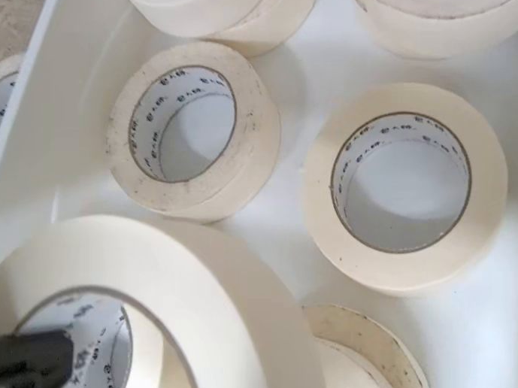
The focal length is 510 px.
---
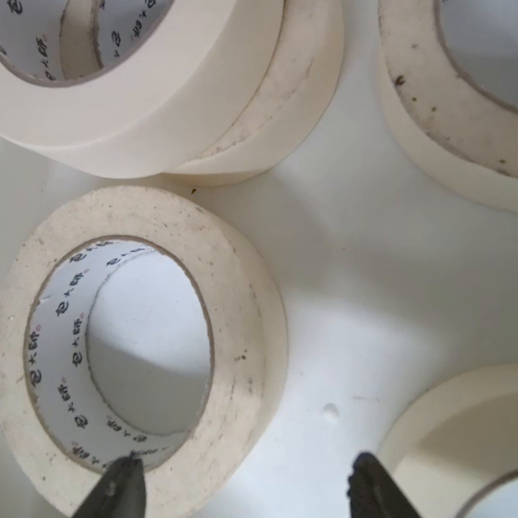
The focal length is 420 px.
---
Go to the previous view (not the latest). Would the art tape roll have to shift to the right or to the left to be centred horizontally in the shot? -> left
